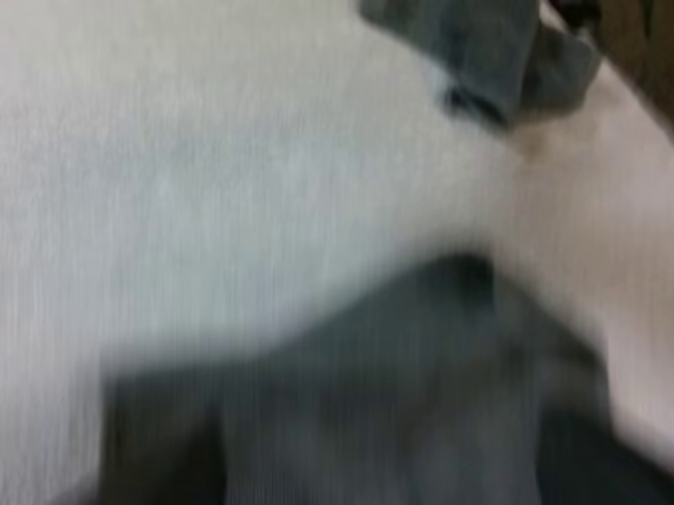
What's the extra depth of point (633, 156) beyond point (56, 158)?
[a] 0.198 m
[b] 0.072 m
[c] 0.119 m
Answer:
a
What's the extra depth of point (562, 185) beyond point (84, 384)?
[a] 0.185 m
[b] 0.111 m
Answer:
a
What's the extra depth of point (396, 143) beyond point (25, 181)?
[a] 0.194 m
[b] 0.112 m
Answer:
b
